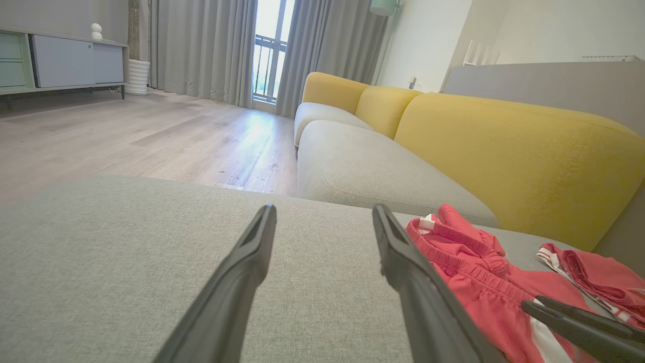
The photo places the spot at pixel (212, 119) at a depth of 2.4 m.
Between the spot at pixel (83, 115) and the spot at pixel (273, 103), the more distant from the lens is the spot at pixel (273, 103).
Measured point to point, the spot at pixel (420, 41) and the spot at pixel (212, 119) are 2.1 m apart.
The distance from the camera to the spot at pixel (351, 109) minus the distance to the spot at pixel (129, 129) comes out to 1.1 m.
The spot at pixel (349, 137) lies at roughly 1.1 m from the camera.
